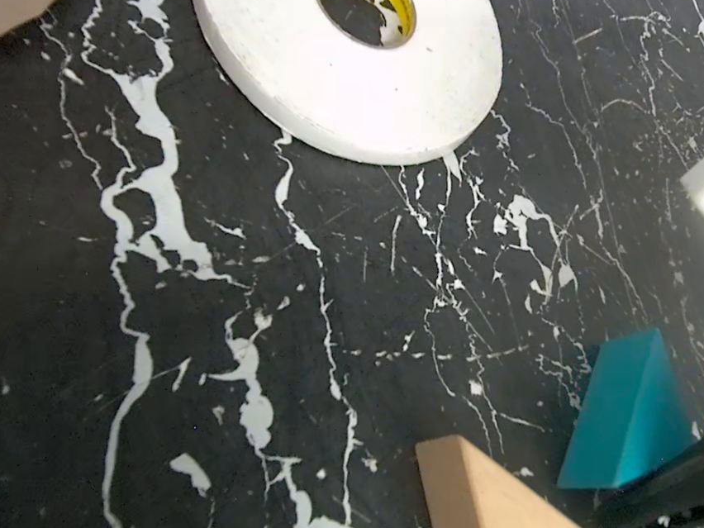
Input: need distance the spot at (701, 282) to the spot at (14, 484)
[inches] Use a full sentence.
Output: The Euclidean distance from the spot at (701, 282) to the spot at (14, 484) measures 10.3 inches.
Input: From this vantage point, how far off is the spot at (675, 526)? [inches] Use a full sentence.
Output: From where the picture was taken, the spot at (675, 526) is about 5.7 inches away.
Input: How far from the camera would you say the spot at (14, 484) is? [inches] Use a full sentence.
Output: From the viewpoint of this photo, the spot at (14, 484) is 5.6 inches away.
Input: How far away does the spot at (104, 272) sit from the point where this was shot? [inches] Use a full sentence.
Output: Measured from the camera, the spot at (104, 272) is 6.3 inches away.
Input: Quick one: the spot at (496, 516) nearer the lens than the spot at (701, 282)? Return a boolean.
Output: True
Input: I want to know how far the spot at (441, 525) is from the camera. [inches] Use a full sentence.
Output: From the viewpoint of this photo, the spot at (441, 525) is 6.3 inches away.
